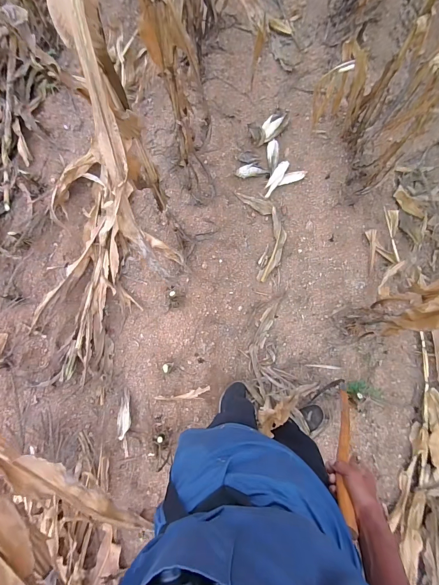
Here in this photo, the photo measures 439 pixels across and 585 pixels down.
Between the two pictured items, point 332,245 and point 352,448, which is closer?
point 352,448

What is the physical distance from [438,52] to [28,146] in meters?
1.935

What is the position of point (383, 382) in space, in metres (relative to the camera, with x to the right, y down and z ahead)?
(0.803, 0.439, 1.412)

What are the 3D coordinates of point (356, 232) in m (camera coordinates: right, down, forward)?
(0.712, -0.310, 1.496)

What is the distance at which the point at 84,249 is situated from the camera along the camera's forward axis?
1.461m

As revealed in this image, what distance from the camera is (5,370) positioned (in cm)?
132.5

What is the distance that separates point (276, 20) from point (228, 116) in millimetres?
875

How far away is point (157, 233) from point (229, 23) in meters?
1.347

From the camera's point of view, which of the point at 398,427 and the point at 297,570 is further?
the point at 398,427

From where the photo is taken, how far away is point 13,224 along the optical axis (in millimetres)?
1515

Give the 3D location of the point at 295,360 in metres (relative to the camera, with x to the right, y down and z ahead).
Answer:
(0.378, 0.335, 1.433)

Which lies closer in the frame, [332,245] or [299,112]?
[332,245]

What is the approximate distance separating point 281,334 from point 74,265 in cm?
108.8

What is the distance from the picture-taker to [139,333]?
1430mm

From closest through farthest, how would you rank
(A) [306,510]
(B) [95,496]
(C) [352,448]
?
(A) [306,510]
(B) [95,496]
(C) [352,448]

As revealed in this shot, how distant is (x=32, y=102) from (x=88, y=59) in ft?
5.350

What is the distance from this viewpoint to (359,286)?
1440 mm

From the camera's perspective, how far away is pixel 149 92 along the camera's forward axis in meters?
1.707

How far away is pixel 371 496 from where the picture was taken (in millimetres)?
566

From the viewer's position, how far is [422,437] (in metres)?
1.371

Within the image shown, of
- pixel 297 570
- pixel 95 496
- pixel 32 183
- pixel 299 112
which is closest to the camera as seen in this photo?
pixel 297 570

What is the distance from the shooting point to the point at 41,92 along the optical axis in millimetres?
1685

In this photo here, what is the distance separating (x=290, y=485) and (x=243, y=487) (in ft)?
0.257
